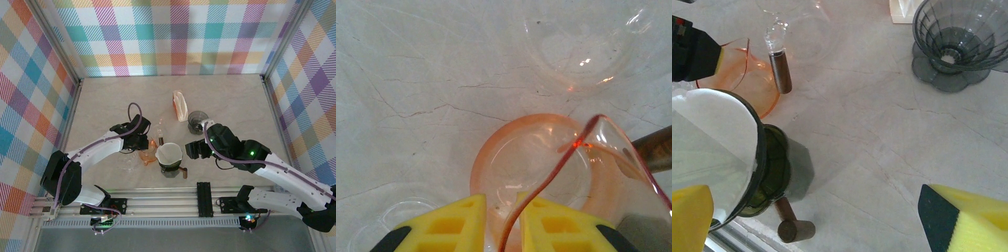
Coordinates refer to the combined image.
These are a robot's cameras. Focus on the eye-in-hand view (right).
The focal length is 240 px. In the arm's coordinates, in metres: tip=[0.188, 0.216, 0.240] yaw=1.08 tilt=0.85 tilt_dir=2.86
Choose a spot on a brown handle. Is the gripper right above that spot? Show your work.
Brown handle: pixel (793, 223)
Where the gripper would land: (857, 198)
Error right in the picture ≈ -0.054 m
Error up in the picture ≈ -0.022 m
Picture right, in the arm's axes = (cos(yaw), sin(yaw)) = (cos(1.08), sin(1.08)) = (0.471, 0.882)
Picture up, in the arm's axes = (-sin(yaw), cos(yaw)) = (-0.882, 0.471)
Move = error right × picture right + error up × picture up = -0.054 × (0.471, 0.882) + (-0.022) × (-0.882, 0.471) = (-0.006, -0.058) m
Goal = tip + move = (0.188, 0.216) + (-0.006, -0.058) = (0.182, 0.158) m
Distance to move = √((-0.006)² + (-0.058)²) = 0.058 m
Lined up (within 0.02 m)? 0.058 ≥ 0.02, so no
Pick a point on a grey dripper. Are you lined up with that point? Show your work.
Grey dripper: pixel (961, 30)
Where the gripper would land: (857, 198)
Error right in the picture ≈ 0.143 m
Error up in the picture ≈ 0.192 m
Picture right, in the arm's axes = (cos(yaw), sin(yaw)) = (cos(1.08), sin(1.08)) = (0.471, 0.882)
Picture up, in the arm's axes = (-sin(yaw), cos(yaw)) = (-0.882, 0.471)
Move = error right × picture right + error up × picture up = 0.143 × (0.471, 0.882) + 0.192 × (-0.882, 0.471) = (-0.102, 0.217) m
Goal = tip + move = (0.188, 0.216) + (-0.102, 0.217) = (0.086, 0.433) m
Distance to move = √((-0.102)² + 0.217²) = 0.240 m
Lined up (within 0.02 m)? 0.240 ≥ 0.02, so no
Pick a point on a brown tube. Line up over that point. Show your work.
Brown tube: pixel (779, 67)
Where the gripper would land: (857, 198)
Error right in the picture ≈ -0.080 m
Error up in the picture ≈ 0.152 m
Picture right, in the arm's axes = (cos(yaw), sin(yaw)) = (cos(1.08), sin(1.08)) = (0.471, 0.882)
Picture up, in the arm's axes = (-sin(yaw), cos(yaw)) = (-0.882, 0.471)
Move = error right × picture right + error up × picture up = -0.080 × (0.471, 0.882) + 0.152 × (-0.882, 0.471) = (-0.172, 0.001) m
Goal = tip + move = (0.188, 0.216) + (-0.172, 0.001) = (0.016, 0.217) m
Distance to move = √((-0.172)² + 0.001²) = 0.172 m
Lined up before moving (within 0.02 m)? 0.172 ≥ 0.02, so no
